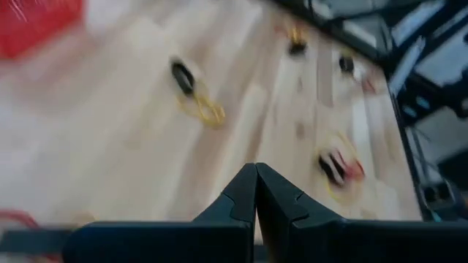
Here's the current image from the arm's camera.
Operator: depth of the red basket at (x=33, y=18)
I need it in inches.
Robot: Depth: 10.2 inches.
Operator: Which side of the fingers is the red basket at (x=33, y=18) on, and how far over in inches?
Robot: Maybe 9.2 inches to the left.
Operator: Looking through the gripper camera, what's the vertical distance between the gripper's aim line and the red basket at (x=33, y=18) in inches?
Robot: Around 3.4 inches up, I think.
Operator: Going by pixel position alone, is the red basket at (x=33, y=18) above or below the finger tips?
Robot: In the photo, the red basket at (x=33, y=18) is above the finger tips.
